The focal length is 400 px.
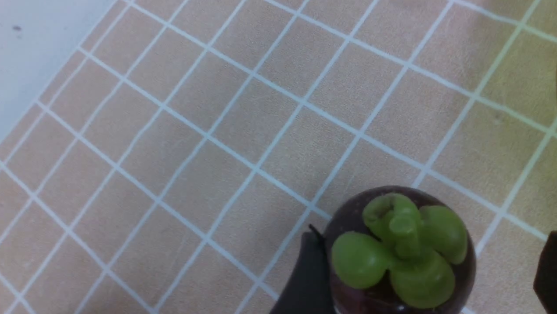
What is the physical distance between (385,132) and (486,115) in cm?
5.2

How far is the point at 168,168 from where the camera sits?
24.7 centimetres

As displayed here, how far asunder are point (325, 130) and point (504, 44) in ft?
0.35

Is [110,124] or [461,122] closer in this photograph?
[461,122]

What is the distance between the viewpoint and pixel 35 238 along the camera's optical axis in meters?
0.25

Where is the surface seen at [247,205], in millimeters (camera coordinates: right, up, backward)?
(-18, -27, -226)

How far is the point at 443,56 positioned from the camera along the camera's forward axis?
0.740 feet

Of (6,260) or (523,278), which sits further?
(6,260)

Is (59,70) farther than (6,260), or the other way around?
(59,70)

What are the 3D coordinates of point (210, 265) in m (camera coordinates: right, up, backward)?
(-0.038, -0.060, -0.219)

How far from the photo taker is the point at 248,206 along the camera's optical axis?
0.740ft

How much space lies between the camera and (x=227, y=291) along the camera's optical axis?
21.2cm

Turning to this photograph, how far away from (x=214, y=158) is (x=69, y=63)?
149 millimetres

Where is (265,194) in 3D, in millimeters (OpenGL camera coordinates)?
(-7, -21, -225)

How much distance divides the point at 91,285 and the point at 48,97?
14.6cm

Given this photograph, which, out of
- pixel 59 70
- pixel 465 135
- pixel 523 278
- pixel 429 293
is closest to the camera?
pixel 523 278

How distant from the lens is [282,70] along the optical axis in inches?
9.87

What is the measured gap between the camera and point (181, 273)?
0.22 metres

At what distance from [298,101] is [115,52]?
0.482 feet

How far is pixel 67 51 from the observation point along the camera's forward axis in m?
0.30

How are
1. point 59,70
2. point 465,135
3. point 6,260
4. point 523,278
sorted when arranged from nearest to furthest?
1. point 523,278
2. point 465,135
3. point 6,260
4. point 59,70

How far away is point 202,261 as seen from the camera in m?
0.22

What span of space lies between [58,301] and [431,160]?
8.98 inches
